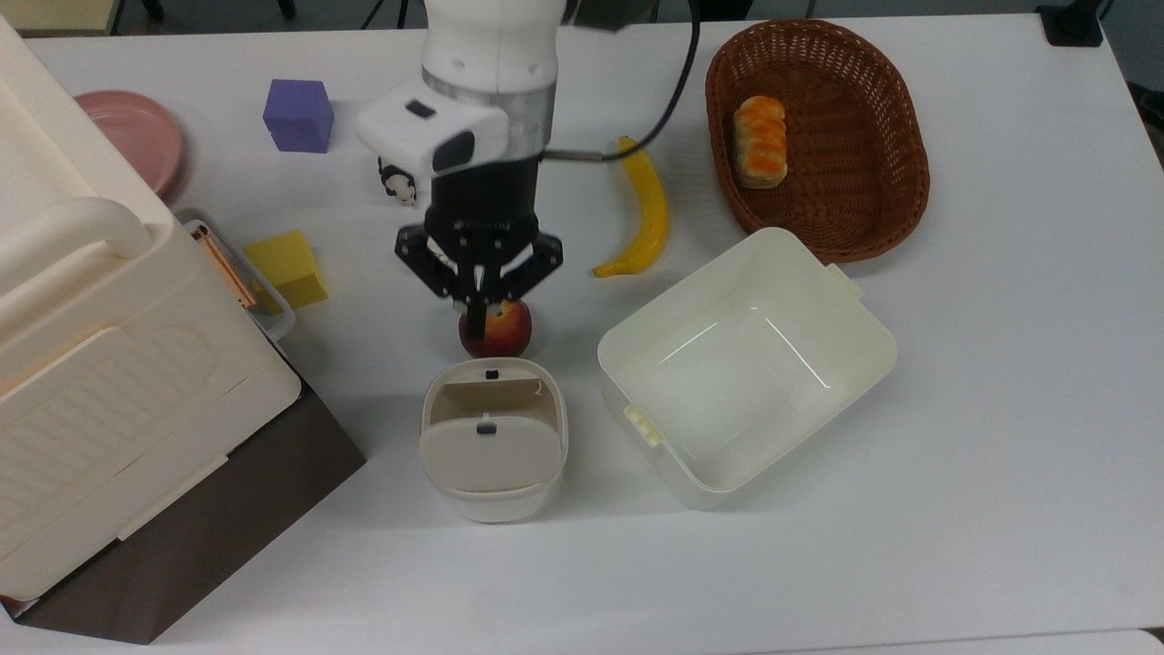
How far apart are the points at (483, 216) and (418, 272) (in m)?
0.09
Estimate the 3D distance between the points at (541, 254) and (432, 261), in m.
0.08
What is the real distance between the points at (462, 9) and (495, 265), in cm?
19.6
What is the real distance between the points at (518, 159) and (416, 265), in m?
0.12
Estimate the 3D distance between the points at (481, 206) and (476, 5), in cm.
13.5
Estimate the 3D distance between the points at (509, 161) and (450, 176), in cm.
4.2
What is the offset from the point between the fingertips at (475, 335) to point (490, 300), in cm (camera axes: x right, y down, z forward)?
1.7, -2.7, -3.8
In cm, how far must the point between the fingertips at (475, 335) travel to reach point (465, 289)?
5.8
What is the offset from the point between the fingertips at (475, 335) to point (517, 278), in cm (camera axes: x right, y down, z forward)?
3.7, -4.5, -2.6
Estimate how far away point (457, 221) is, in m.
0.56
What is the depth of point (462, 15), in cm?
46.2
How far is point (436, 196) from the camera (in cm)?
56.1
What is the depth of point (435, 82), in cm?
49.9
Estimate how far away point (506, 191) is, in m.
0.55
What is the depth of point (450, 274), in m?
0.64
